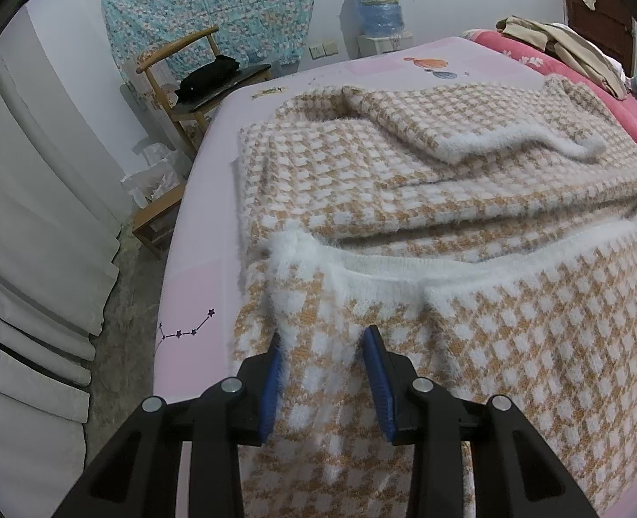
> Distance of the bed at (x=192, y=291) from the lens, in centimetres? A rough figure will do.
17
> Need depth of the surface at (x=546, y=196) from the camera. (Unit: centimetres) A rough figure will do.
10
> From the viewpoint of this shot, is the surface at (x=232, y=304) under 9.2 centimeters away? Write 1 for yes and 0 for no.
0
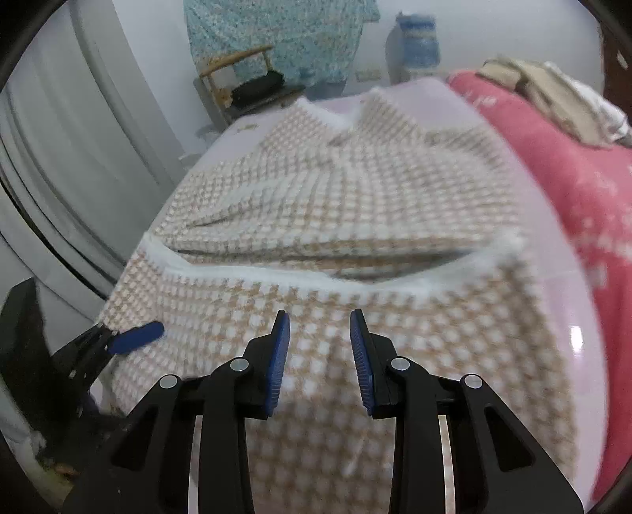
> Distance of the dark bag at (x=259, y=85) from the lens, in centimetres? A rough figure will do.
95
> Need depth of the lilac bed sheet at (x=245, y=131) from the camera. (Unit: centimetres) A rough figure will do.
47
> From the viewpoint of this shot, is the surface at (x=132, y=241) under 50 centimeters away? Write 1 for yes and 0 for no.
0
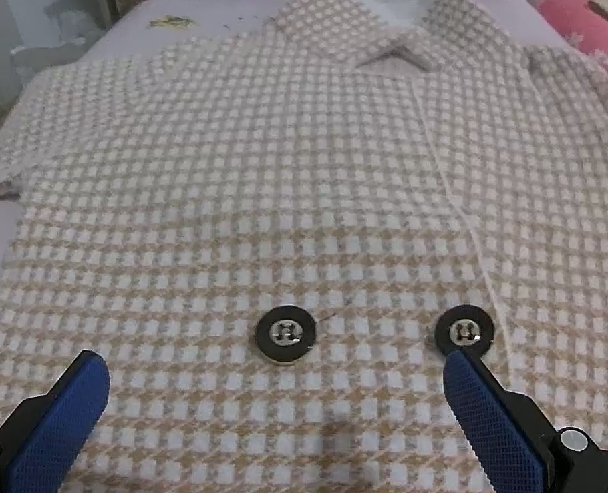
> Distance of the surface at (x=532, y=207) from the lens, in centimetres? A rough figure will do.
20
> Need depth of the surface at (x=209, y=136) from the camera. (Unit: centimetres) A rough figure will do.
23
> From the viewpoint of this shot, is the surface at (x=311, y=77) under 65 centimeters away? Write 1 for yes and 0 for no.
1
